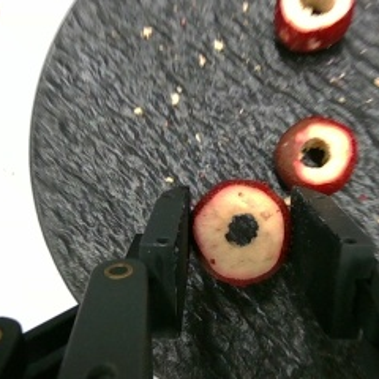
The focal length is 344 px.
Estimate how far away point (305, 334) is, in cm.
12.2
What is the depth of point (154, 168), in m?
0.146
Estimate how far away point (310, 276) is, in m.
0.087
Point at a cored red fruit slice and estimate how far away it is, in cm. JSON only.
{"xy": [240, 232], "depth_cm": 9.7}
